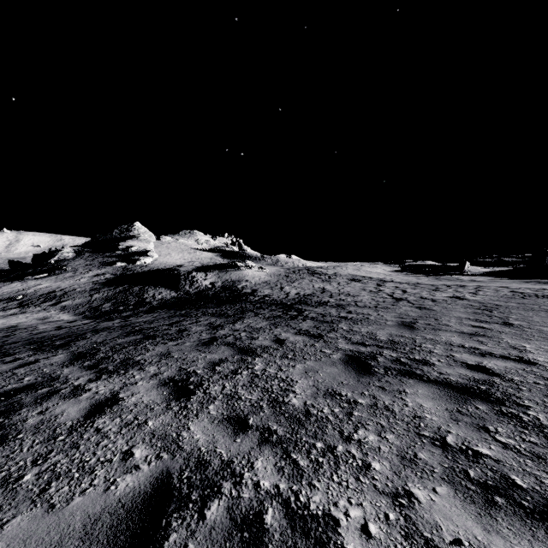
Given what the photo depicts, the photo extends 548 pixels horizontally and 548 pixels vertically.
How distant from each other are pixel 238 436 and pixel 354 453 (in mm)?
1183

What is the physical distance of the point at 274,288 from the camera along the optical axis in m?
28.2

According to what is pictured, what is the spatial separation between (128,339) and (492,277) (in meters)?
54.2

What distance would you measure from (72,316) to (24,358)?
725 inches

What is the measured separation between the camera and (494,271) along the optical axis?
2159 inches

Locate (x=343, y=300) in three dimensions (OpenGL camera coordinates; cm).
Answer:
(413, -155, -1623)

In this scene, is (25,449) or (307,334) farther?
(307,334)

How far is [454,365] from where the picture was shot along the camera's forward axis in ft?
15.8

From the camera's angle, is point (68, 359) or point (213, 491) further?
point (68, 359)

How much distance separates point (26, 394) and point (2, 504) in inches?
113

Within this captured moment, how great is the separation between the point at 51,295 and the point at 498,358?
38.2 metres

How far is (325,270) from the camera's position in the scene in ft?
153

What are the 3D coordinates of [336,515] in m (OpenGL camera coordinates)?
(0.43, -1.66, -1.88)

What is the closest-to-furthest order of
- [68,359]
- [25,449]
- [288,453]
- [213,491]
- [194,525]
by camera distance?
[194,525] → [213,491] → [288,453] → [25,449] → [68,359]

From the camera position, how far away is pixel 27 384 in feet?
15.8

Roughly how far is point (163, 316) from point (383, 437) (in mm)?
14902

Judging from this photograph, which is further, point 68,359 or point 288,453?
point 68,359

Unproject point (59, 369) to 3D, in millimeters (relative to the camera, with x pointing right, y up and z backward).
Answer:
(-4422, -1968, -5648)

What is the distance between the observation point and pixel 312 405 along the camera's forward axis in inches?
139

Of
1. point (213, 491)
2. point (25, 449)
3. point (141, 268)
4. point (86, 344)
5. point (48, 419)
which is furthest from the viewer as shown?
point (141, 268)

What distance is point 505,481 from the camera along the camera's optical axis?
84.8 inches

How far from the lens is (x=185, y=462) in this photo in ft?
8.20

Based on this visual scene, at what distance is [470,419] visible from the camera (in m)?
3.07
